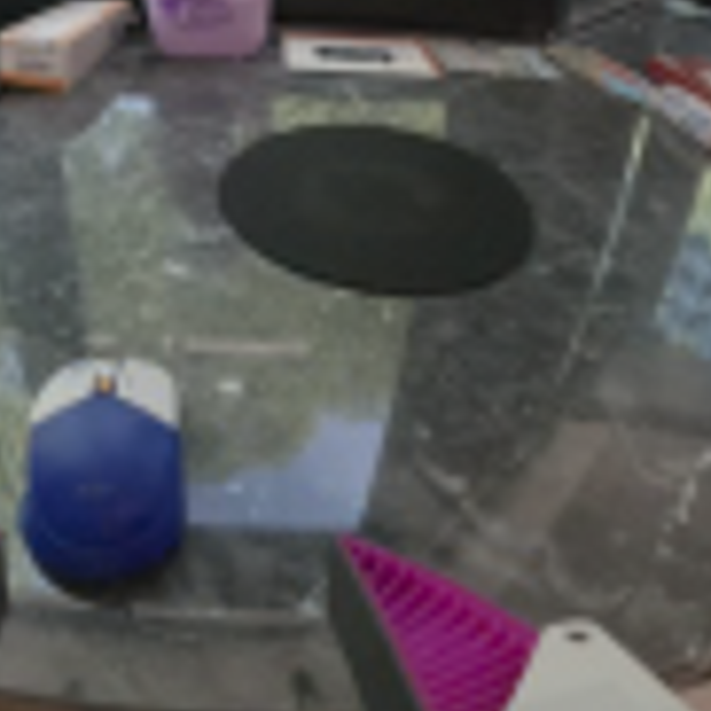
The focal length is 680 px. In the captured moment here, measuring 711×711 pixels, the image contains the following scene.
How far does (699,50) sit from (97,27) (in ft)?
3.024

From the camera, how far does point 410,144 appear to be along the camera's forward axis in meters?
0.522

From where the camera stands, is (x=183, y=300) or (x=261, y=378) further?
(x=183, y=300)

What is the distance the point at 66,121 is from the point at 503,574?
48.4 centimetres

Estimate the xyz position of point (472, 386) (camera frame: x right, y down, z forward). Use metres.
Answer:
(0.059, 0.016, 0.337)

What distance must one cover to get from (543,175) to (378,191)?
0.145 metres

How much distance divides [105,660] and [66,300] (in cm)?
20.7

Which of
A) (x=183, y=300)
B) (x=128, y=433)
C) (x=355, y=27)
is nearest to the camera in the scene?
(x=128, y=433)

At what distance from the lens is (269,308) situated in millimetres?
363

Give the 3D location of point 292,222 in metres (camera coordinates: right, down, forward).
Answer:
(-0.038, -0.083, 0.426)

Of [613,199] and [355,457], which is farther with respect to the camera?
[613,199]

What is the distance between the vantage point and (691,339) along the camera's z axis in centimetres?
38.4

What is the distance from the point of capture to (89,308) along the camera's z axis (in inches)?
13.64

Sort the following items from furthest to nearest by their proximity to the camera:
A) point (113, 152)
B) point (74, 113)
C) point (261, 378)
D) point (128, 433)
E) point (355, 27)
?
point (355, 27) > point (74, 113) > point (113, 152) > point (261, 378) > point (128, 433)

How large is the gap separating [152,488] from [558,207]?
0.365 meters

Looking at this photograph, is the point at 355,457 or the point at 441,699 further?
the point at 355,457

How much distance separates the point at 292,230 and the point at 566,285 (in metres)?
0.175

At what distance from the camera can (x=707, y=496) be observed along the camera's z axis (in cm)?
29.9

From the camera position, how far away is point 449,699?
0.100 m

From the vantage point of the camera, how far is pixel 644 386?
351mm

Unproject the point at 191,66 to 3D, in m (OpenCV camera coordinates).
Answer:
(-0.152, -0.285, 0.619)

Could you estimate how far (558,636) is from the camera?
0.370ft

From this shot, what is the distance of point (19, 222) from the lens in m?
0.399
